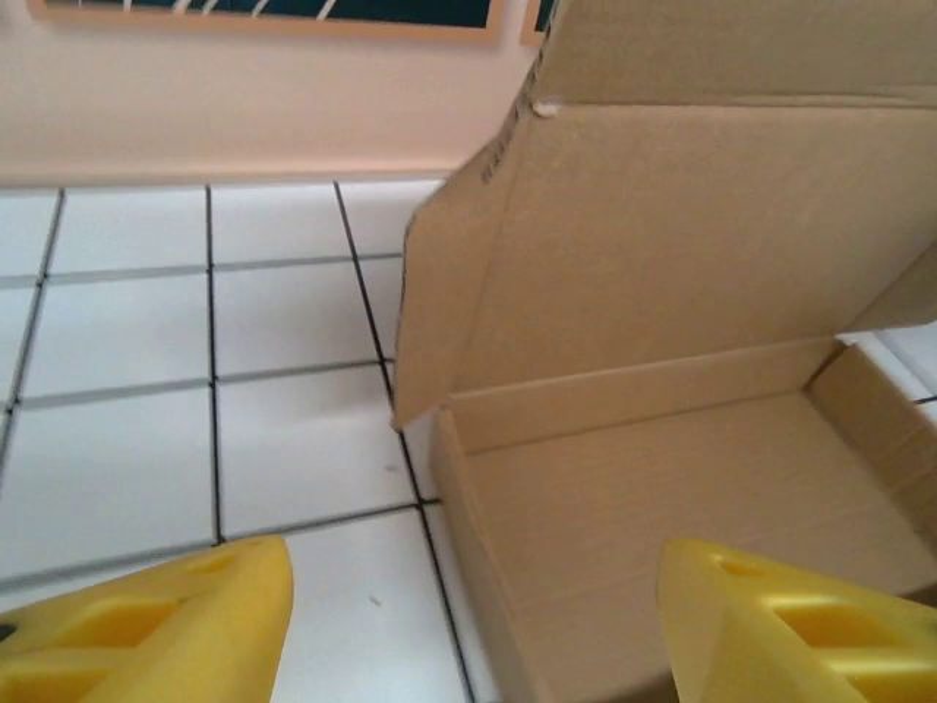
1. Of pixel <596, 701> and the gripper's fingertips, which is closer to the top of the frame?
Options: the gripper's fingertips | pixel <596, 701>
the gripper's fingertips
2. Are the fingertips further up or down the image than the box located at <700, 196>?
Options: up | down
down
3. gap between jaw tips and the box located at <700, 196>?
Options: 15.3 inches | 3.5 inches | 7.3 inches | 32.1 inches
7.3 inches
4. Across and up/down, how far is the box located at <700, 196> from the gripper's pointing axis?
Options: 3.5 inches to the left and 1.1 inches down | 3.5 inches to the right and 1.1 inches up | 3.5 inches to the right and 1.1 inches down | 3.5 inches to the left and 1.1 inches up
3.5 inches to the right and 1.1 inches up
